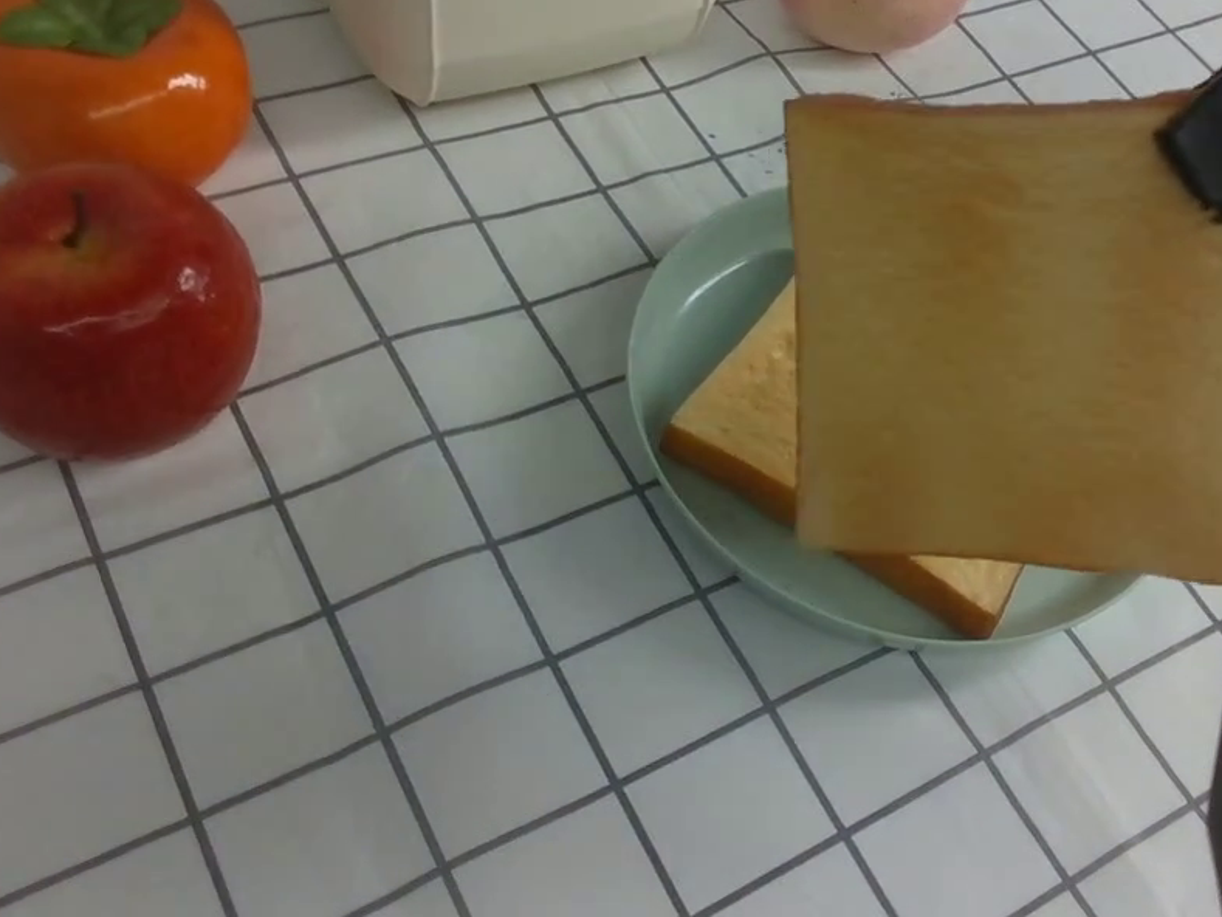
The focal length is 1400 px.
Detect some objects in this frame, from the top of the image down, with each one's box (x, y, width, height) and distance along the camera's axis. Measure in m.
1. light green plate: [627, 189, 505, 460], 0.490 m
2. bread slice: [660, 287, 362, 351], 0.433 m

